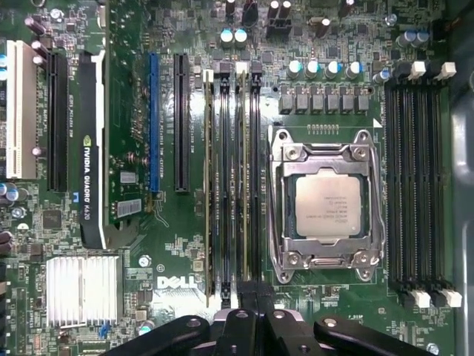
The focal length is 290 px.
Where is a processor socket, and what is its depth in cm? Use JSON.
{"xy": [326, 201], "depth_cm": 19.2}
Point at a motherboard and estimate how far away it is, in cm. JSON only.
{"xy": [149, 245], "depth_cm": 19.5}
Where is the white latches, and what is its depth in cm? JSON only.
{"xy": [208, 74], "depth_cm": 17.7}
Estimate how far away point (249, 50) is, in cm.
20.0
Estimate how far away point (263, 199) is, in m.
0.197
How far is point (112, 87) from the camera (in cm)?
13.0
